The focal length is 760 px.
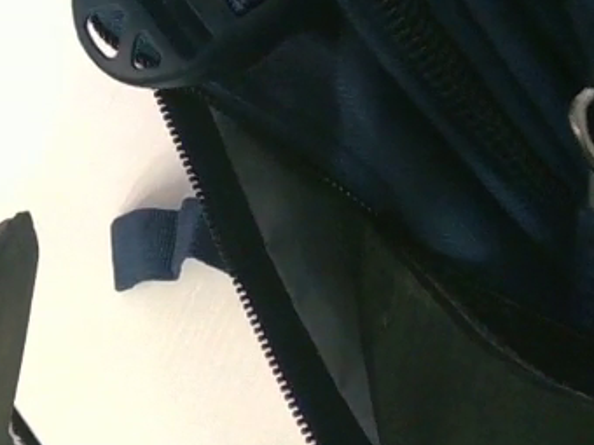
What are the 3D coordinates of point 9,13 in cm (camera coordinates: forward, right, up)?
(32.1, -13.0, 9.5)

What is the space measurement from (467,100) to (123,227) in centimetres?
18.1

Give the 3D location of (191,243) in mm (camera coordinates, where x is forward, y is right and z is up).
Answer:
(248, -35, -7)

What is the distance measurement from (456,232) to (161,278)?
0.157 m

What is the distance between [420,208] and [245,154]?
0.100 ft

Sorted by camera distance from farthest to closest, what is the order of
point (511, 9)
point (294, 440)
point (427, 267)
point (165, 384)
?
1. point (165, 384)
2. point (294, 440)
3. point (427, 267)
4. point (511, 9)

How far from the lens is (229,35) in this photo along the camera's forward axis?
11.2 cm

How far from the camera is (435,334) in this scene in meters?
0.106

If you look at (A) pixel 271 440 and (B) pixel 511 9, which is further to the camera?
(A) pixel 271 440

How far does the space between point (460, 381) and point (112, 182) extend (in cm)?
20.2

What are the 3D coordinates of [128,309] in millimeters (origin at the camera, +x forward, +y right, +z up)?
(266, -60, -31)

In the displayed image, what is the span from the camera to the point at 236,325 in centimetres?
23.8

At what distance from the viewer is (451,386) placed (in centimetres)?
10.1

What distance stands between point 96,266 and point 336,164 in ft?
0.580

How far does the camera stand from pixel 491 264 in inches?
4.57

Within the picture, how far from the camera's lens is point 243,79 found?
120 millimetres

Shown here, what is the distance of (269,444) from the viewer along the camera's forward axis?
22.9 centimetres

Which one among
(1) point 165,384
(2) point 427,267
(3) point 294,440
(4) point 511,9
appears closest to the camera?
(4) point 511,9

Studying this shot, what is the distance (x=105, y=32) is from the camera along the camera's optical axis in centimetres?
12.1

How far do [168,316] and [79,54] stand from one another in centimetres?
11.3

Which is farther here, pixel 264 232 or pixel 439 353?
pixel 264 232

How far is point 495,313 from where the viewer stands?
10.4cm

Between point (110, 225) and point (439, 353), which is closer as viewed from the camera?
point (439, 353)
